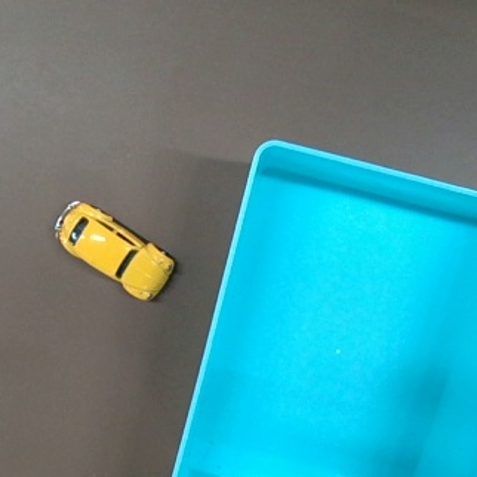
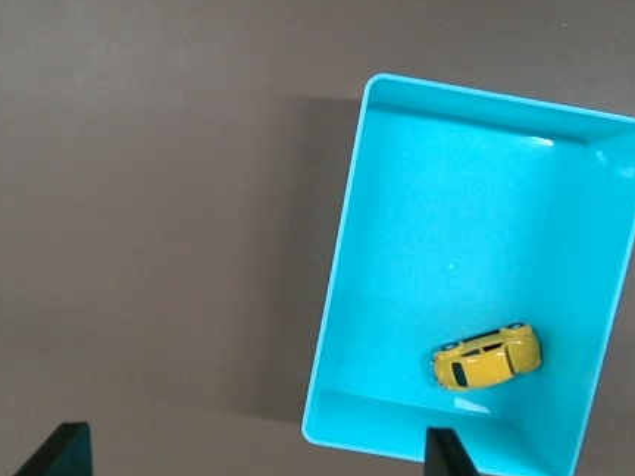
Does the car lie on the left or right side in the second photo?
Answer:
right
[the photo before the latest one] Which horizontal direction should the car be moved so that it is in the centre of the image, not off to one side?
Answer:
right
